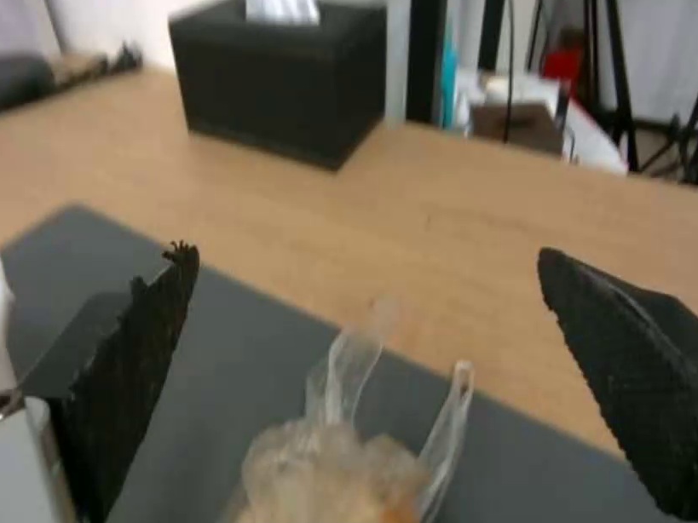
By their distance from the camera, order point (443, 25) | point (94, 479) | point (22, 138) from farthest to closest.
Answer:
point (443, 25) → point (22, 138) → point (94, 479)

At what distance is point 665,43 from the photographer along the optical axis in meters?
2.217

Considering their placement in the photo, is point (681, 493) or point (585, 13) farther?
point (585, 13)

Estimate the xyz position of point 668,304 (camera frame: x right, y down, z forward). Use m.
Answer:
(0.069, 0.007, 0.091)

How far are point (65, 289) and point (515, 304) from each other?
331 millimetres

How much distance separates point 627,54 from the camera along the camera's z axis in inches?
91.17

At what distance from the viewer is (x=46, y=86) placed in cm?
57.3

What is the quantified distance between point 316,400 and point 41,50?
2.550 feet

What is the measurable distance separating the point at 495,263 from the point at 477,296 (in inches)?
1.36

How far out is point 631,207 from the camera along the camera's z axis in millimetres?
362

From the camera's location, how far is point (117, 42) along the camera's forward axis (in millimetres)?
677

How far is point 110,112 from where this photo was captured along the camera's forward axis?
53.7cm

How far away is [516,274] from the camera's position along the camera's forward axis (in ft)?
1.016

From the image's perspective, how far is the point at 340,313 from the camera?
0.944ft

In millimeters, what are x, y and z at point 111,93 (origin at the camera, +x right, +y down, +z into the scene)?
(-339, -180, 582)

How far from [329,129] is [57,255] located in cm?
24.9

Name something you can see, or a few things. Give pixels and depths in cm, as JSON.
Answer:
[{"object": "bag", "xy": [337, 473], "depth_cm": 15.0}]

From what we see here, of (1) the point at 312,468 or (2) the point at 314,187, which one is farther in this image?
(2) the point at 314,187
